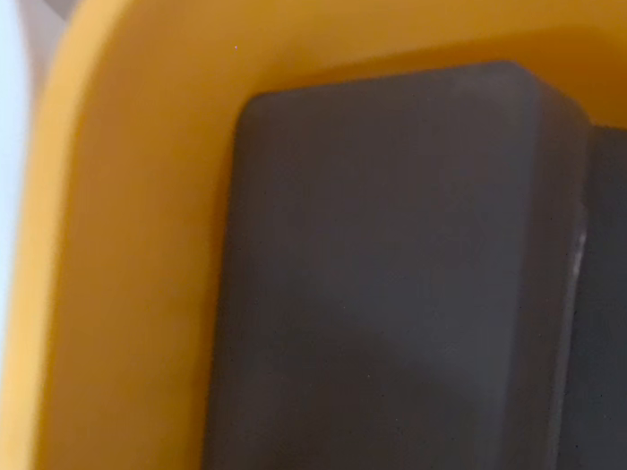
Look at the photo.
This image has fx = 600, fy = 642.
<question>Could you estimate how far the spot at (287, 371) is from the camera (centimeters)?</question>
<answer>10.9 centimeters</answer>
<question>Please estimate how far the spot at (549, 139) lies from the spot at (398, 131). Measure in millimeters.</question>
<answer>25 millimeters</answer>
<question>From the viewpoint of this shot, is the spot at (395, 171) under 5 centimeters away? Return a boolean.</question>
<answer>False</answer>
